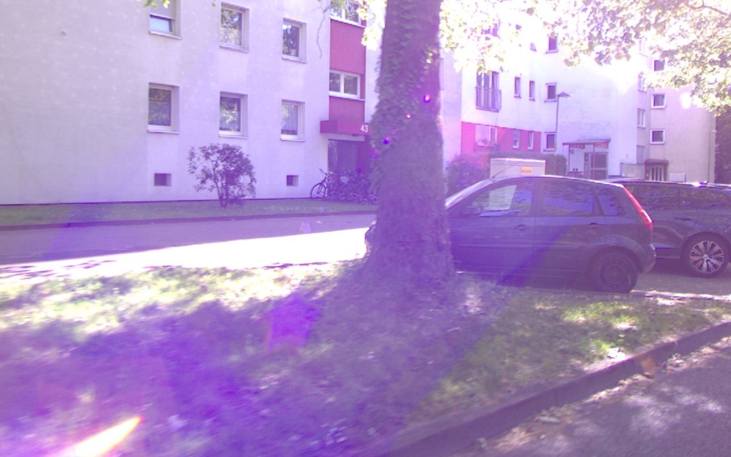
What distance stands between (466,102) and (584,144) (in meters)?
8.25

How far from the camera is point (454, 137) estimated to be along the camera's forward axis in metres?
29.7

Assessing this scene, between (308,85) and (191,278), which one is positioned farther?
(308,85)

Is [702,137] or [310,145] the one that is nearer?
[310,145]

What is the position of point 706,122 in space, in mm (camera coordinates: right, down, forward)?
(25879, -7829, 48822)

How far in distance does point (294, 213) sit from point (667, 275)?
8.81 m

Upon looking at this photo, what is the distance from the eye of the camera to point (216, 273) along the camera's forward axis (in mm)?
7576

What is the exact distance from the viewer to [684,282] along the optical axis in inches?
369

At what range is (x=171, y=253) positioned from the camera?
9.15m

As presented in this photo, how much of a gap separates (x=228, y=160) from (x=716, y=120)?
45.1 m

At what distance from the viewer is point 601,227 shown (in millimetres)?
8153

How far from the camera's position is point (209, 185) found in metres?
19.7

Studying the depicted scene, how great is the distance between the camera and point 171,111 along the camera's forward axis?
18716mm

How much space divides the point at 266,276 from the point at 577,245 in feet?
12.9

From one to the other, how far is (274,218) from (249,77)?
7.35 meters

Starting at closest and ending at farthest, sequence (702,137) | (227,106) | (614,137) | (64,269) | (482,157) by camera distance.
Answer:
(64,269), (227,106), (482,157), (614,137), (702,137)

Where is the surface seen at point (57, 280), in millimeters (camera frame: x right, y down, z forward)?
(-3231, 525, 6540)

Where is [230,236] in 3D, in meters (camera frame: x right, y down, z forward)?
(-2.44, 0.14, 11.35)

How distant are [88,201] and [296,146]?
774 centimetres

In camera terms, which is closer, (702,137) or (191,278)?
(191,278)

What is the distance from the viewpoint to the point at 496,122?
3279 centimetres

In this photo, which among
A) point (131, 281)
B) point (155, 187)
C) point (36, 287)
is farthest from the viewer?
point (155, 187)

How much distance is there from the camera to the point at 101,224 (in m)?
12.1
